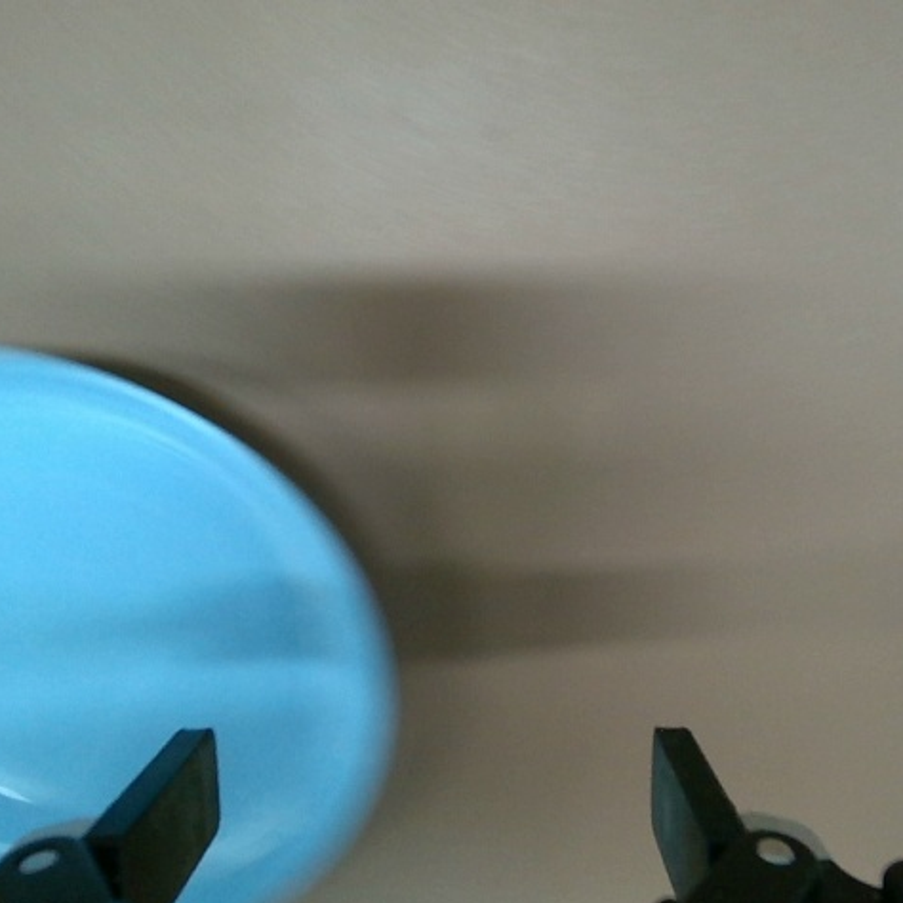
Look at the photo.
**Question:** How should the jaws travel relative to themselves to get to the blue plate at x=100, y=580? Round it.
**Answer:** Move the gripper 0.10 metres left, 0.02 metres up and 0.05 metres forward.

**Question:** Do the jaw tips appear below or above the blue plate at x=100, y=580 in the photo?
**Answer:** The jaw tips appear below the blue plate at x=100, y=580 in the photo.

